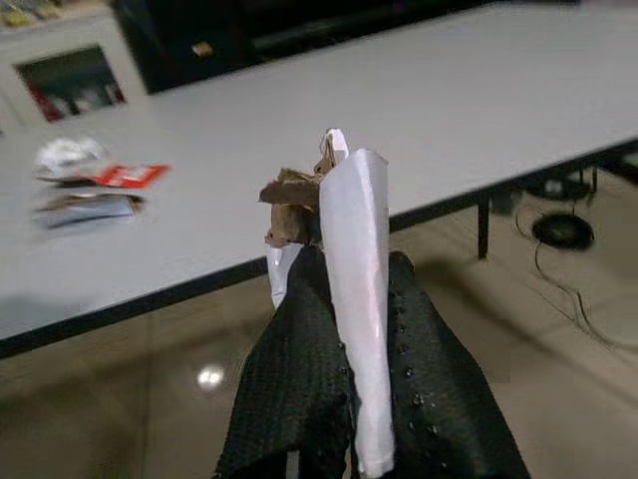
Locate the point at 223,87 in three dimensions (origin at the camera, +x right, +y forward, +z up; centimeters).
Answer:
(-17.0, 75.6, 28.1)

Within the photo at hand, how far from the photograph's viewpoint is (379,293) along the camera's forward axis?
0.07 meters

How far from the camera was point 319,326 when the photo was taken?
66mm

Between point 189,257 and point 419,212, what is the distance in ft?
0.51

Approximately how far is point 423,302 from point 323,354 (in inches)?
0.83

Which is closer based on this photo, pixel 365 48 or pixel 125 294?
pixel 125 294

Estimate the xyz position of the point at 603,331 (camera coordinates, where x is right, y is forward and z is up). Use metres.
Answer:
(0.718, 0.997, -0.233)

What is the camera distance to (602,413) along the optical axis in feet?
2.71

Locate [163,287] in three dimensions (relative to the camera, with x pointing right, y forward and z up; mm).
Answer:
(-93, 250, -31)

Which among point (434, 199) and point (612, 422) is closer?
point (434, 199)

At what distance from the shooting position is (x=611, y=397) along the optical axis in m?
0.85

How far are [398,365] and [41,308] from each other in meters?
0.27

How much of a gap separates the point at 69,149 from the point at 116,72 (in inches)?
31.44

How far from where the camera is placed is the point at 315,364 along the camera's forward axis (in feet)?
0.19

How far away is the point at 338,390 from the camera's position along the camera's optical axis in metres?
0.06

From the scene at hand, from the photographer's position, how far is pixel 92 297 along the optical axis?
25.7 centimetres

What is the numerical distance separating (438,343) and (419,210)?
0.697 ft

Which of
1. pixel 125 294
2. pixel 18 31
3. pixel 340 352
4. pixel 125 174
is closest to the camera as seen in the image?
pixel 340 352

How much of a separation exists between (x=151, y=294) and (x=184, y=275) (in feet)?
0.07

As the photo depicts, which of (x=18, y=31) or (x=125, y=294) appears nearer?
(x=125, y=294)

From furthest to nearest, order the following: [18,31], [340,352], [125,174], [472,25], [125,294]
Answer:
1. [18,31]
2. [472,25]
3. [125,174]
4. [125,294]
5. [340,352]

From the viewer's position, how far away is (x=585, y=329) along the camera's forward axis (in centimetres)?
101.1

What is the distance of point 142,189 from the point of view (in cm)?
39.4
